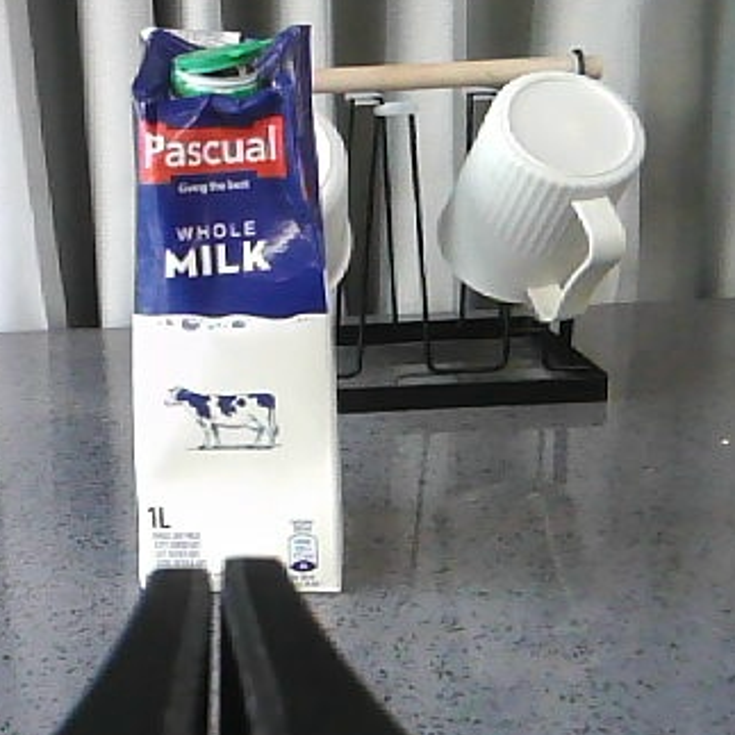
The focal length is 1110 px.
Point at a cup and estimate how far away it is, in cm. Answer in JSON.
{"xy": [529, 233], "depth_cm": 54.7}
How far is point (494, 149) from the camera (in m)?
0.538
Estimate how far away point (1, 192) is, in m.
0.742
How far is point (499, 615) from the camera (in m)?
0.386
